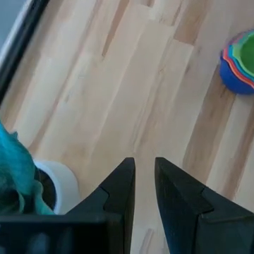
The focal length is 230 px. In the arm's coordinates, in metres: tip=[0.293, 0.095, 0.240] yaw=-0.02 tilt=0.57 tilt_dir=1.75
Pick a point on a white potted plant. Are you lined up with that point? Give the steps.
White potted plant: pixel (5, 177)
Going straight down, the gripper lands at: (154, 175)
Offset right in the picture ≈ -0.148 m
Offset up in the picture ≈ -0.003 m
Picture right, in the arm's axes = (cos(yaw), sin(yaw)) = (cos(-0.02), sin(-0.02)) = (1.000, -0.020)
Picture up, in the arm's axes = (-sin(yaw), cos(yaw)) = (0.020, 1.000)
Move = offset right × picture right + offset up × picture up = -0.148 × (1.000, -0.020) + (-0.003) × (0.020, 1.000) = (-0.148, 0.000) m
Target = tip + move = (0.293, 0.095) + (-0.148, 0.000) = (0.145, 0.095) m
Length of the move = √((-0.148)² + 0.000²) = 0.148 m
Lined up (within 0.02 m)? 0.148 ≥ 0.02, so no
